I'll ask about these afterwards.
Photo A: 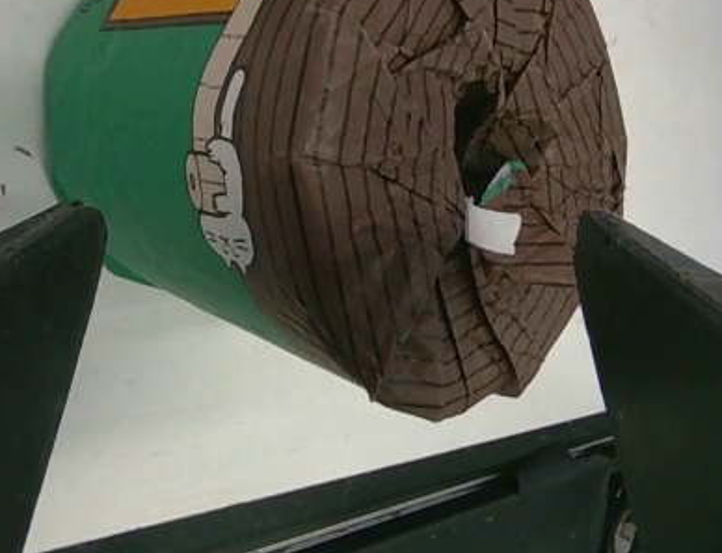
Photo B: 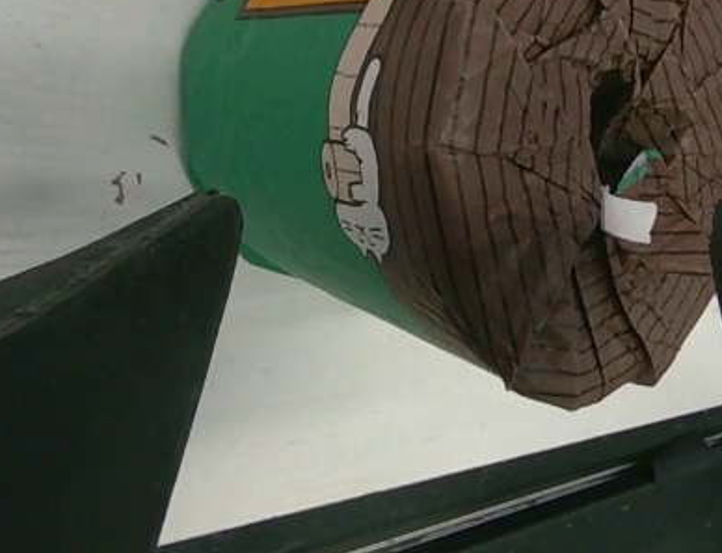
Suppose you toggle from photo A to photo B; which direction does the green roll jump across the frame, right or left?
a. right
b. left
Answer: a.
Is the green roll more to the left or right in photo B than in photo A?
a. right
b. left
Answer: a.
